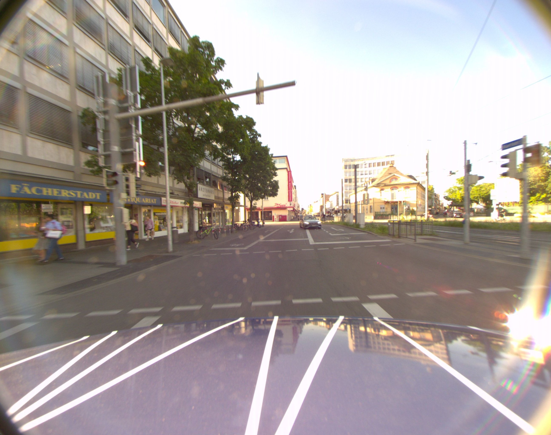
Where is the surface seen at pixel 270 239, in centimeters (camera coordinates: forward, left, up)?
(1417, 42, -143)

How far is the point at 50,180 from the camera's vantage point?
6992 mm

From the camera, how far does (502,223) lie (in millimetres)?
15343

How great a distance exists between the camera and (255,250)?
9661 millimetres

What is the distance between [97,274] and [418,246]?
11.7 meters

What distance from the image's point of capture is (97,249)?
9.97 metres

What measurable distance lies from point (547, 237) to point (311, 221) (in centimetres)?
1518

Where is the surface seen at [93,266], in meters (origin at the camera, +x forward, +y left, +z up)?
(6.93, 6.55, -1.67)

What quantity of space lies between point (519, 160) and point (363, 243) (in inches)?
221

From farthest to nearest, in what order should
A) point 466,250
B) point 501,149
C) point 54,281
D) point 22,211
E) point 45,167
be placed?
point 22,211 > point 45,167 > point 466,250 > point 501,149 > point 54,281

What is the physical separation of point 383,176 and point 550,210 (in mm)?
30075

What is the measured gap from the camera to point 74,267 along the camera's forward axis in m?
6.71

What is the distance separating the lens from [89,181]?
33.2 feet

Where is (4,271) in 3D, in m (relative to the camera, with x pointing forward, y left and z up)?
(6.24, 8.78, -1.67)

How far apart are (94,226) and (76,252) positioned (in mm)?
2293

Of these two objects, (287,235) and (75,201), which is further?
(287,235)

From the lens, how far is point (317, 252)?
7955 mm

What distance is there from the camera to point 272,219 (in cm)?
4779

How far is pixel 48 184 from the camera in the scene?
703 cm

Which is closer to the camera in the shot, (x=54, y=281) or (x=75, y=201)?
(x=54, y=281)

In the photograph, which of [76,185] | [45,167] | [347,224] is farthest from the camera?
[347,224]

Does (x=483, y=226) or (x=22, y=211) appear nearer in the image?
(x=22, y=211)

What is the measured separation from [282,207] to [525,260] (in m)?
43.1
